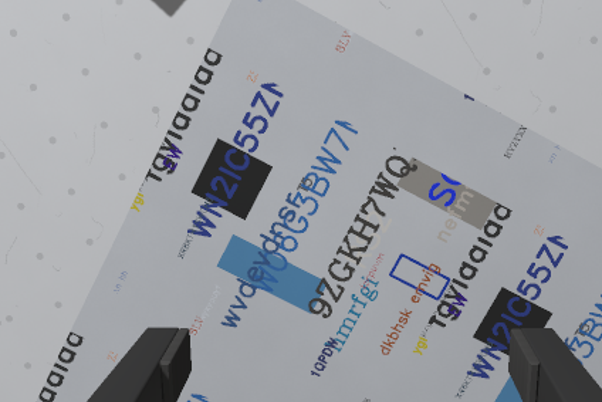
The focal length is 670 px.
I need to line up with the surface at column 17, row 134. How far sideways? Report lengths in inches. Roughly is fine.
left 5
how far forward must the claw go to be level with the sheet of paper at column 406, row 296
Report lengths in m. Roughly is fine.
0.12
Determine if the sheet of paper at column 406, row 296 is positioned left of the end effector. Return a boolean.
false
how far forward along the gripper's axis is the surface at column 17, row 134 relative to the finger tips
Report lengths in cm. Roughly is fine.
12
